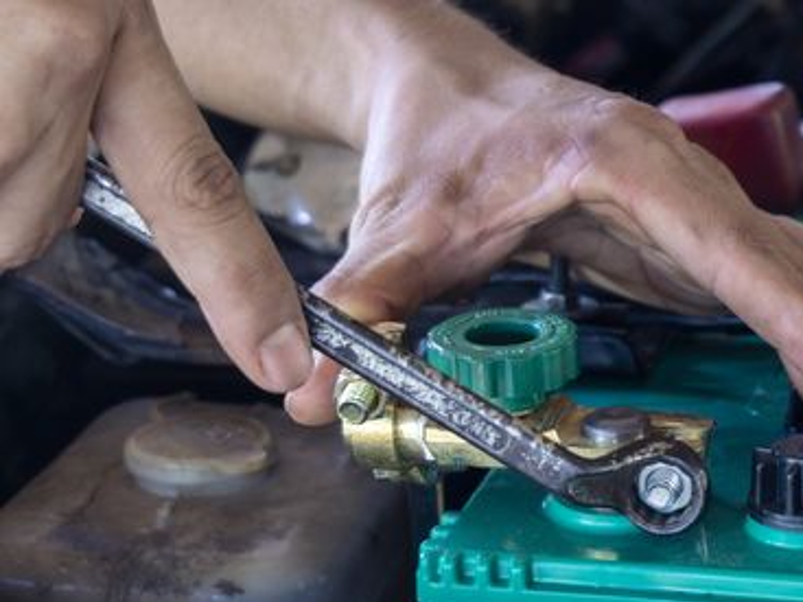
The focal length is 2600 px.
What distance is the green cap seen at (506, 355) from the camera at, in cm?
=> 61.4 centimeters.
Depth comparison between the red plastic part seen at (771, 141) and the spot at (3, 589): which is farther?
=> The red plastic part seen at (771, 141).
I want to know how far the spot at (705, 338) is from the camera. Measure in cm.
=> 73.0 centimeters.
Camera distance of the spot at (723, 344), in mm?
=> 728 millimeters.
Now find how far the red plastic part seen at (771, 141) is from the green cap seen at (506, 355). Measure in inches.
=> 9.2 inches.
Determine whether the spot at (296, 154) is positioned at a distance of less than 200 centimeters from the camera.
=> Yes.
